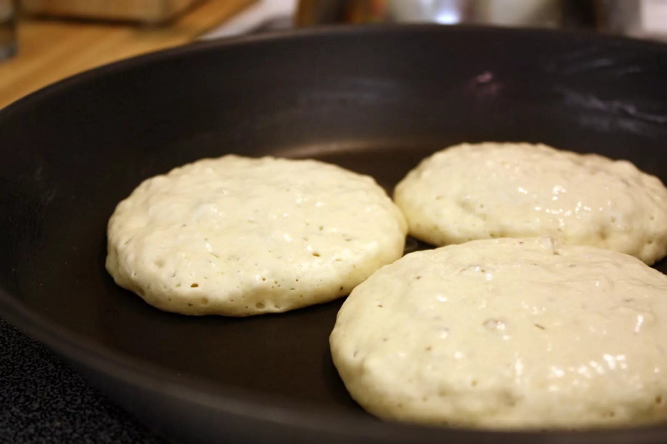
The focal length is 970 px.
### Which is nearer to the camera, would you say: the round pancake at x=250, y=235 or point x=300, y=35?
the round pancake at x=250, y=235

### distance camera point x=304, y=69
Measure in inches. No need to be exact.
roughly 17 inches

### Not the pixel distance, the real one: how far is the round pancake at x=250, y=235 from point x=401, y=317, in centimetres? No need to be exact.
roughly 7 centimetres

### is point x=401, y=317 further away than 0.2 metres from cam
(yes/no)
yes

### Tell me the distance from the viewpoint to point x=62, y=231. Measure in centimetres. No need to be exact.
roughly 37 centimetres

